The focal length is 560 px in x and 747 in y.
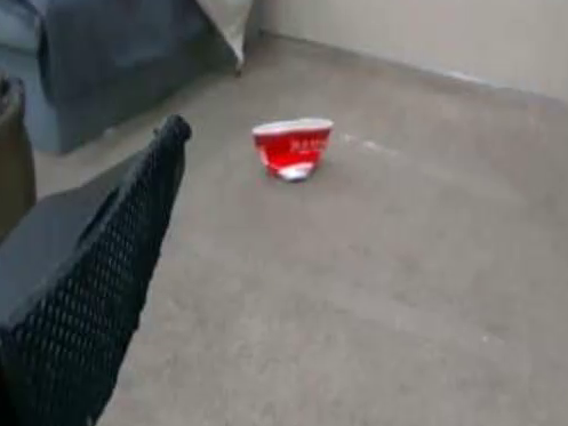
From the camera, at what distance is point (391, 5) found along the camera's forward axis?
1565 millimetres

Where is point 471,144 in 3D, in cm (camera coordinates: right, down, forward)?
(42.9, -11.5, 123.1)

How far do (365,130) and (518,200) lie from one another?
0.386 metres

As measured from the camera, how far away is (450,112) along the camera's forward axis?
135.5 cm

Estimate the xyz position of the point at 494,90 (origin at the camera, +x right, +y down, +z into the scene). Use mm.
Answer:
(576, -249, 1459)

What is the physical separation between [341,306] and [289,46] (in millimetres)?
969

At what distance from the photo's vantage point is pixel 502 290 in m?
0.873

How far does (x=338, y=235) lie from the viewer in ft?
3.307

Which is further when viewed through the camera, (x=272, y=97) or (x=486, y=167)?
(x=272, y=97)

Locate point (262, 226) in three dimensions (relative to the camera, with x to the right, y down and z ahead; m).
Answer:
(-0.035, 0.019, 1.043)

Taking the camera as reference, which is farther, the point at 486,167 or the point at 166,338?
the point at 486,167

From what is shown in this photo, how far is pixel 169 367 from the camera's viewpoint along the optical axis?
80.6 cm

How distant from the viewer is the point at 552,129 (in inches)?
50.29

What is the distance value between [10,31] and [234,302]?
24.33 inches

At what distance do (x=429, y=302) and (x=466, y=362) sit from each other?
0.382 ft

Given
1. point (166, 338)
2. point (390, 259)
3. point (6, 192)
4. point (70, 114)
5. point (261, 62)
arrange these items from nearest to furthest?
point (6, 192) → point (166, 338) → point (390, 259) → point (70, 114) → point (261, 62)

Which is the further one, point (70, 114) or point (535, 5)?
point (535, 5)

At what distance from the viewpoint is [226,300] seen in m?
0.900

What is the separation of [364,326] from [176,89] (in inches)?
32.66

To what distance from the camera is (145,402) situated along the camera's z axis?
0.765 m

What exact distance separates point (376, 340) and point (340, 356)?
5.9 centimetres

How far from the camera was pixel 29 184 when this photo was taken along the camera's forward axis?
2.690ft

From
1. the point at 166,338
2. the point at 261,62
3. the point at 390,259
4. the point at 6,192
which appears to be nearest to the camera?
the point at 6,192
